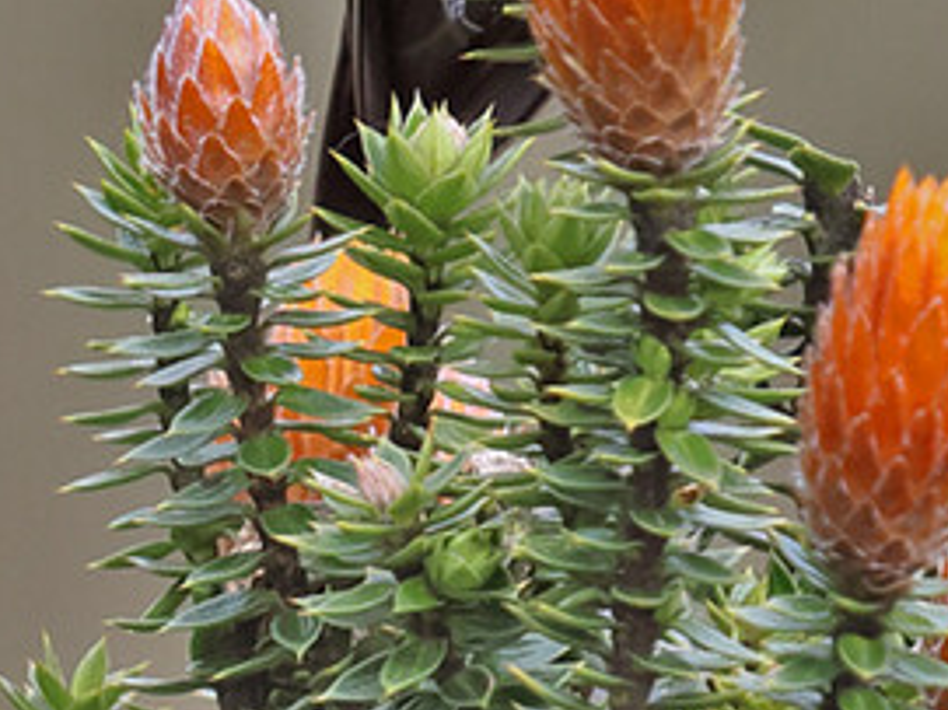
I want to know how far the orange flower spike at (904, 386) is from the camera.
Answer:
0.435 meters.
